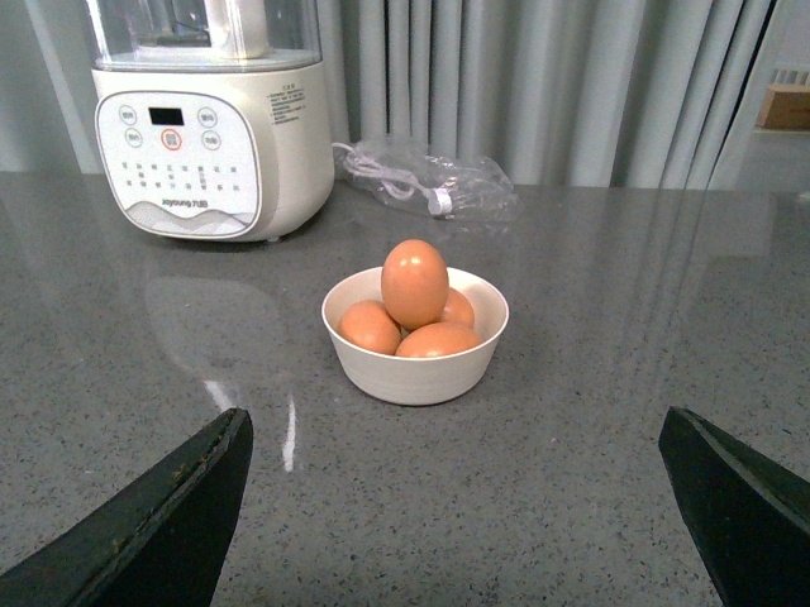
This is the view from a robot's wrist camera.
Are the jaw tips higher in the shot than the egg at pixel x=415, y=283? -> No
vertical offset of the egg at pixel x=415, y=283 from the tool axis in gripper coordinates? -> Down by 7 centimetres
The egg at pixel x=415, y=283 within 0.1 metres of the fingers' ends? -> No
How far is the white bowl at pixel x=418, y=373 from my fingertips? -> 18 centimetres
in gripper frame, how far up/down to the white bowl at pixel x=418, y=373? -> Down by 10 centimetres
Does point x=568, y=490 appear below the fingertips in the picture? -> Yes
